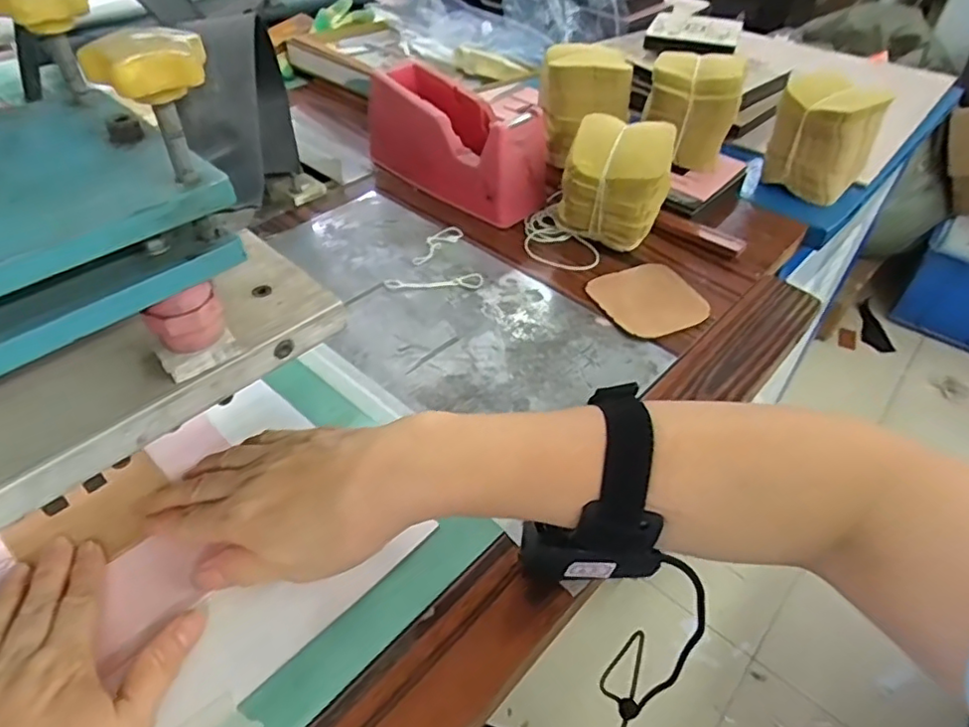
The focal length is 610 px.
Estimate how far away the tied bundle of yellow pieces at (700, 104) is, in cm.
59.6
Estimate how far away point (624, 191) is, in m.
0.498
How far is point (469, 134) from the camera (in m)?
0.569
